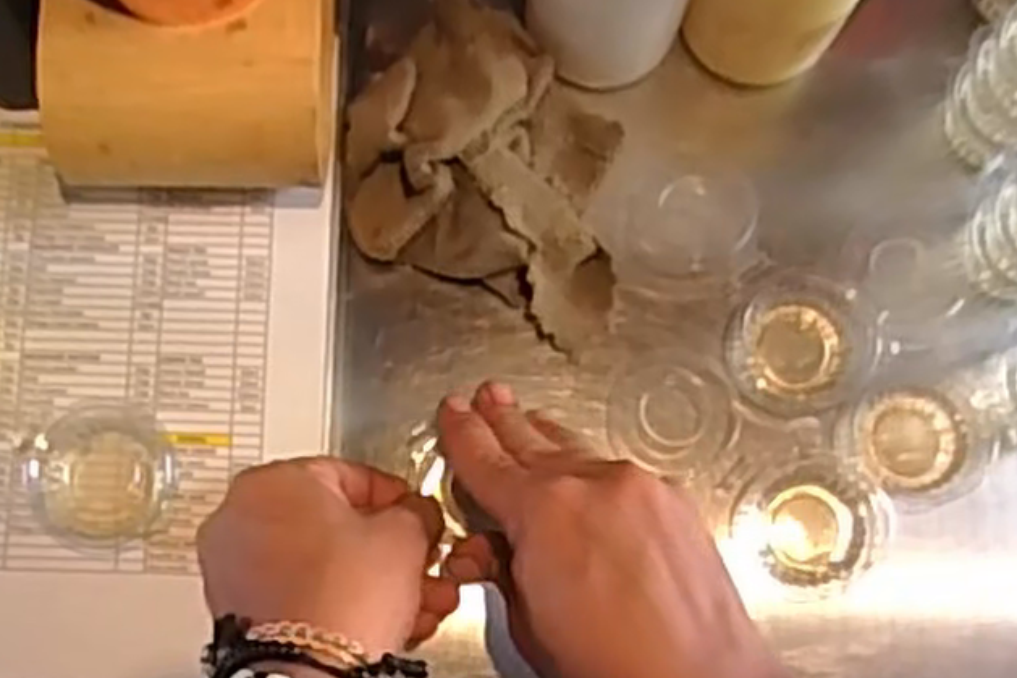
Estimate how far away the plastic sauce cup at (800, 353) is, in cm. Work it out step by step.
Edge pixels: (724, 345), (876, 345)
Physical span ≈ 6.5 cm
Span in pixels = 876 - 724 = 152 px
Focal length ≈ 1190 px
Depth = focal length · physical span / span in pixels = 1190 · 6.5 / 152 = 50.9 cm
